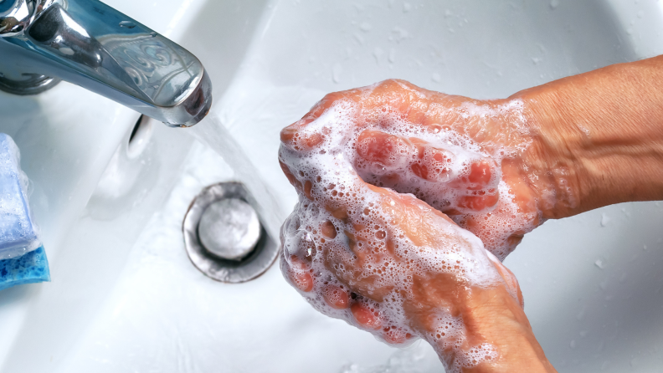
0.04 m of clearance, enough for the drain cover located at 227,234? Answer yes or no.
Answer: no
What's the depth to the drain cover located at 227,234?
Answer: about 39.1 cm
